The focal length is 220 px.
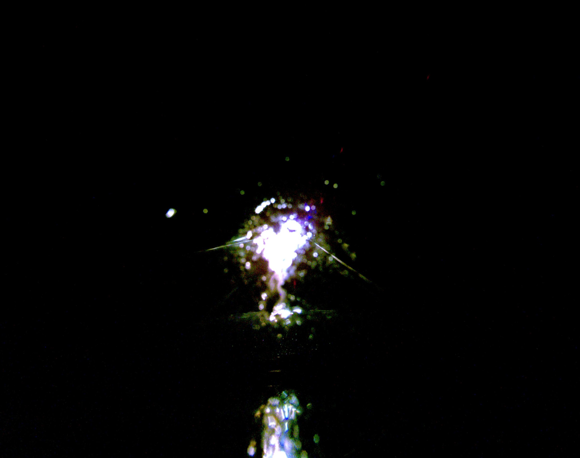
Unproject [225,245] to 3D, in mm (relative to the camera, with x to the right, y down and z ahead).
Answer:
(-7191, 1811, 22661)

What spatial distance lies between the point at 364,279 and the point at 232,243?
21108mm

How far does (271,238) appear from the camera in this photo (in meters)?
34.3

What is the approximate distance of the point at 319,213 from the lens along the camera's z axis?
80.6ft

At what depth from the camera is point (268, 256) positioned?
1304 cm

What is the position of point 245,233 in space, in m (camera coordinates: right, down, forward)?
(-7.87, 0.87, 34.86)

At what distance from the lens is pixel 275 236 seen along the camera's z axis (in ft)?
112

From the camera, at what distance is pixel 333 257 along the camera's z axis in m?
11.7

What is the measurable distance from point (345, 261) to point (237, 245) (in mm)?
15875

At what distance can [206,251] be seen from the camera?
1772 centimetres

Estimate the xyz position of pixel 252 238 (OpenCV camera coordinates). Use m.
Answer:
(-7.23, 1.85, 37.43)

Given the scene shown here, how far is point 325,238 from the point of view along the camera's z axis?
29118 mm

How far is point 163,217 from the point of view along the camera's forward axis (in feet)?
254

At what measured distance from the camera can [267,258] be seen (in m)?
12.1
